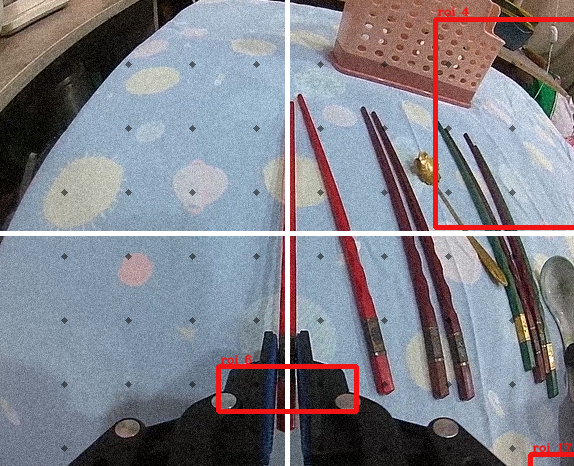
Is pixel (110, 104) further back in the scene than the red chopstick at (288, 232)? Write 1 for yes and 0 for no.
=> 1
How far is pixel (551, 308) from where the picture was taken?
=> 17.9 centimetres.
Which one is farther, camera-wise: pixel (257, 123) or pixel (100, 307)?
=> Pixel (257, 123).
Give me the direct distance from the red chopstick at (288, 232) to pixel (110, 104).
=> 19.9 centimetres.
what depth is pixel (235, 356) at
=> 13.8 centimetres.
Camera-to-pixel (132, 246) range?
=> 16.1 centimetres.
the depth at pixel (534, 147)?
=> 31.0 centimetres.
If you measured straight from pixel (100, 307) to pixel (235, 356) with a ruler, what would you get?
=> 7.5 centimetres.
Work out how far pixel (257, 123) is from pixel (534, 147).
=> 35.5 centimetres.
